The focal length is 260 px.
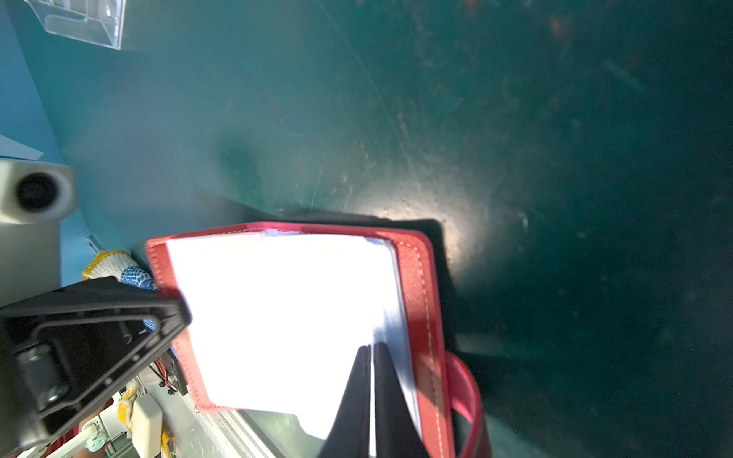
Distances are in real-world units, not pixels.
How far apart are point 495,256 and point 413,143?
0.036 metres

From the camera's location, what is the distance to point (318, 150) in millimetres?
93

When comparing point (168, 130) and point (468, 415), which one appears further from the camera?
point (168, 130)

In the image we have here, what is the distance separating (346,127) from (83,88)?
1.011 ft

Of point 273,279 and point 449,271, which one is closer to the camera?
point 449,271

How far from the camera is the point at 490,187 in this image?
0.064 m

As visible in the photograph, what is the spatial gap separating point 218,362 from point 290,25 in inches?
6.31

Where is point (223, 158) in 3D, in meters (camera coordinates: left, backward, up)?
(0.073, -0.131, 0.029)

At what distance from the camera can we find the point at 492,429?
83mm

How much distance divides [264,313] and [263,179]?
59mm

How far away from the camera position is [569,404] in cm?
6.8

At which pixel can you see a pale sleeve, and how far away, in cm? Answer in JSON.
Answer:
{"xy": [277, 310], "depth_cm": 11.8}

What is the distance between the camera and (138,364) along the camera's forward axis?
0.429 ft

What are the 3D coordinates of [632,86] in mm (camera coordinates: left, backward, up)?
(-48, -47, 23)

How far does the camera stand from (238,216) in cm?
13.8

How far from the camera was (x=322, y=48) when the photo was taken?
8.1 centimetres

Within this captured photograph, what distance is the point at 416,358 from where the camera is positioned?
0.085 meters

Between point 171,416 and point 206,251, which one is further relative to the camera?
point 171,416
